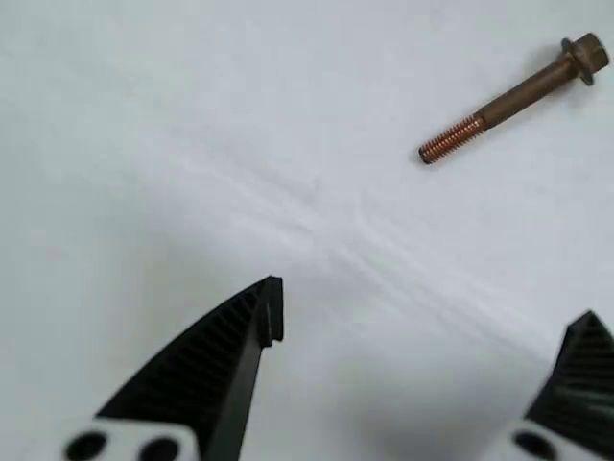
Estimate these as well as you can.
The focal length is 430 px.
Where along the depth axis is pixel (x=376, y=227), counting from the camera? I'd estimate 216 millimetres.
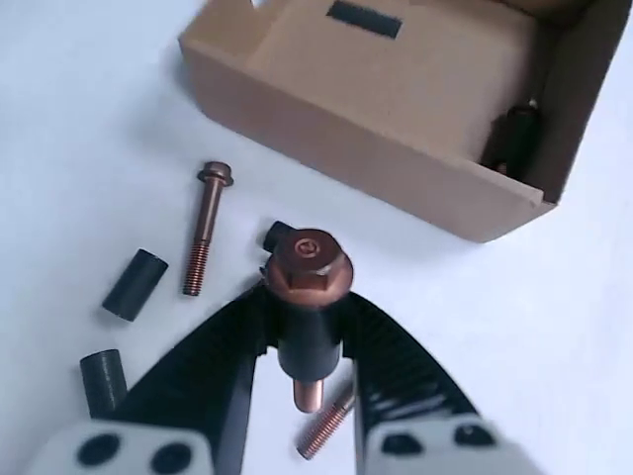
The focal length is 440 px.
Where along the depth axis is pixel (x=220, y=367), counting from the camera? I'd estimate 96 millimetres.
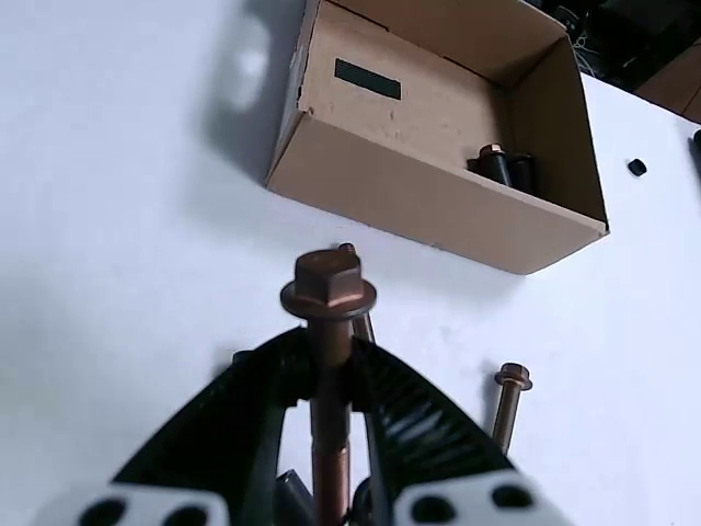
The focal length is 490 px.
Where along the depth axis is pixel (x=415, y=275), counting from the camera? I'd estimate 290 millimetres.
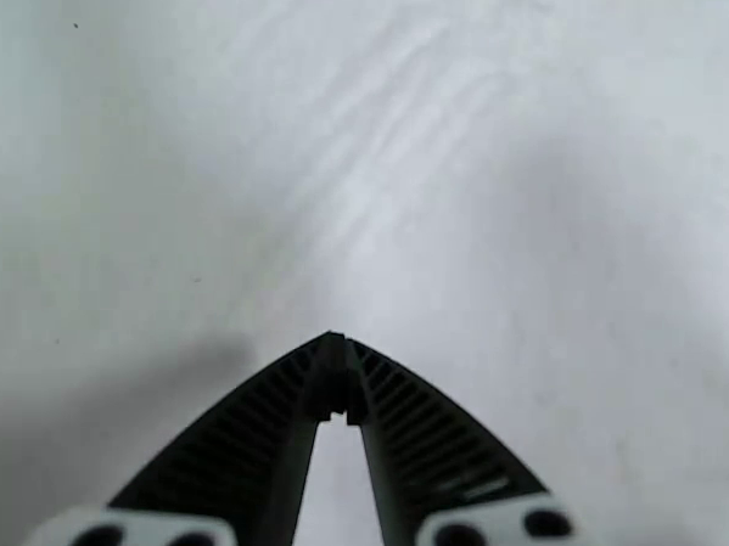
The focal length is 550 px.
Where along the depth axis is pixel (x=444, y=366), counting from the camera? I'd estimate 153 millimetres.
